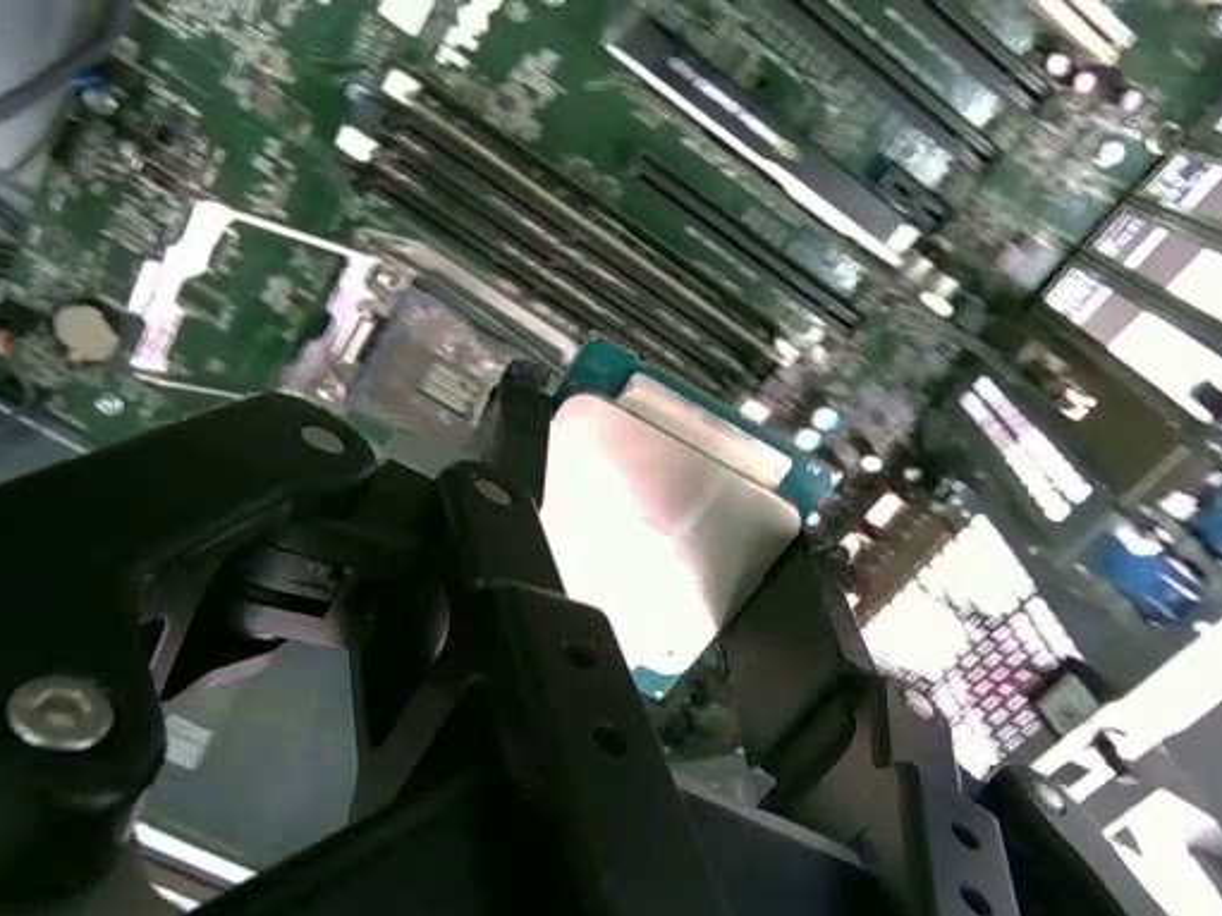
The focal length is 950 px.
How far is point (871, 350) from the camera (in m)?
0.321
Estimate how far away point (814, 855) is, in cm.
8.8
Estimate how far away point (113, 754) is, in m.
0.063
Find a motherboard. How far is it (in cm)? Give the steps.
Pixel: (357, 204)
Opposite edges: (27, 233), (1089, 233)
Apparent size = 1089 - 27 = 1062 px
Real size ~ 34.4 cm
Distance from the camera = focal length * real size / apparent size = 950 * 34.4 / 1062 = 30.8 cm
